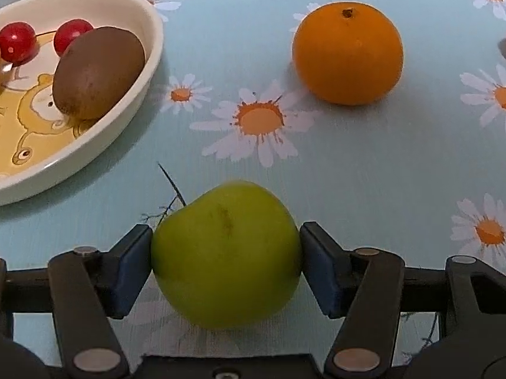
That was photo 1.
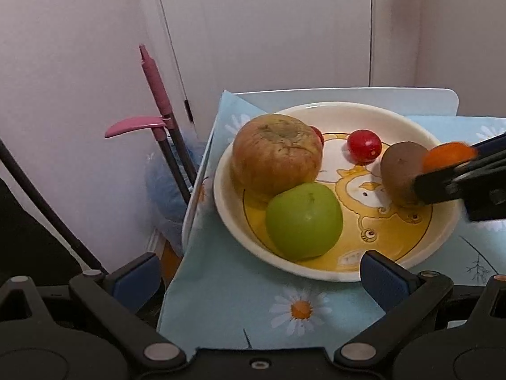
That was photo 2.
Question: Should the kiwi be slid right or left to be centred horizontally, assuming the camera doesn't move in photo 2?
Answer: left

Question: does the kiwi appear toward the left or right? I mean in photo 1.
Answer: left

